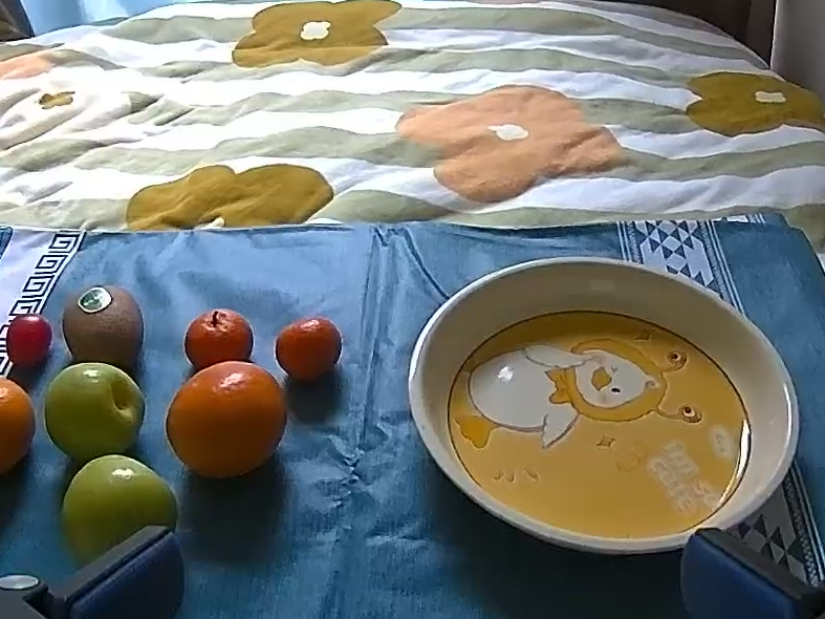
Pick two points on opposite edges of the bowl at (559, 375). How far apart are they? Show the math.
Physical size ~ 19.9 cm
Opposite edges: (410, 367), (796, 444)
Size in pixels = sqrt((796 - 410)**2 + (444 - 367)**2) = 394 px
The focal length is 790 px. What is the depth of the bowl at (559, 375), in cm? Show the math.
Depth = focal length * physical size / size in pixels = 790 * 19.9 / 394 = 39.9 cm
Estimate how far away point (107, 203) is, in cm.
93.8
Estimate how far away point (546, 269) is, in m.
0.456
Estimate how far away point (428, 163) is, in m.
0.959
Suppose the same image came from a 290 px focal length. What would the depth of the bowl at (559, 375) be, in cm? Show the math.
Depth = focal length * physical size / size in pixels = 290 * 19.9 / 394 = 14.6 cm
